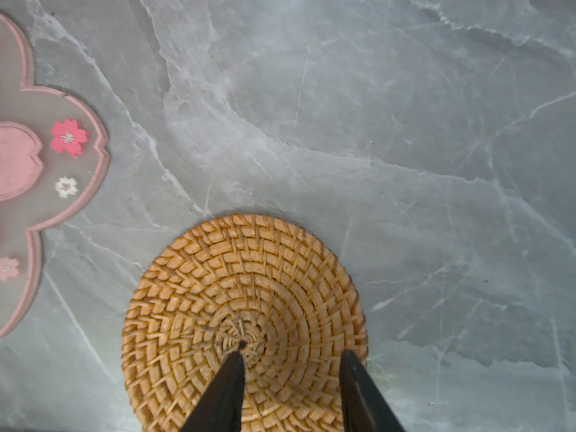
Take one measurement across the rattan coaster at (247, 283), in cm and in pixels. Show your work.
Physical size: about 10.6 cm
Edge pixels: (122, 333), (367, 336)
Size in the image = sqrt((367 - 122)^2 + (336 - 333)^2) = 245 px
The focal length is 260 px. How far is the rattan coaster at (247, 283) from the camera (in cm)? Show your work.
Depth = focal length * physical size / size in the image = 260 * 10.6 / 245 = 11.2 cm
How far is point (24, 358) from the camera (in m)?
0.117
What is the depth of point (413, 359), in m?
0.121
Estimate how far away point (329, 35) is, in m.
0.137
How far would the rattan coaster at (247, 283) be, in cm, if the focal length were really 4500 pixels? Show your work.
Depth = focal length * physical size / size in the image = 4500 * 10.6 / 245 = 194.7 cm
